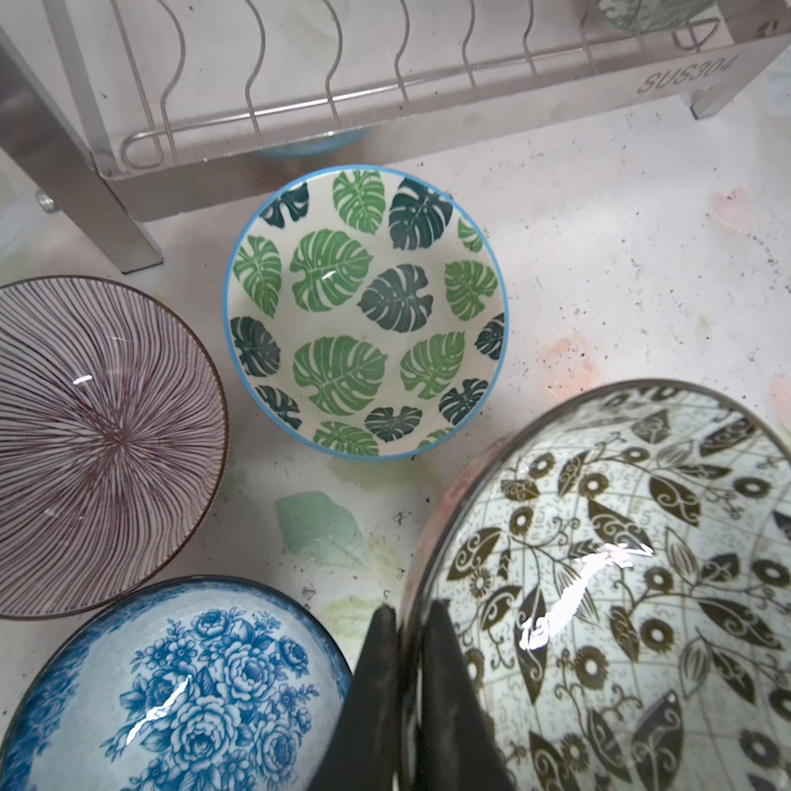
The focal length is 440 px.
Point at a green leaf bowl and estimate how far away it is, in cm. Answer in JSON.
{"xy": [366, 312], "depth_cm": 23.7}
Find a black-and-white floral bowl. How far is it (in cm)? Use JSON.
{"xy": [637, 588], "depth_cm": 14.1}
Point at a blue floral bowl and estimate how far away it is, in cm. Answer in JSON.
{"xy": [177, 691], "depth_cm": 19.0}
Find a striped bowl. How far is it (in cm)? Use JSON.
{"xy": [47, 445], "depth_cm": 19.3}
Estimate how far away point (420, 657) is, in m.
0.078
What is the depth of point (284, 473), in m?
0.224
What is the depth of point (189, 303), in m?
0.230
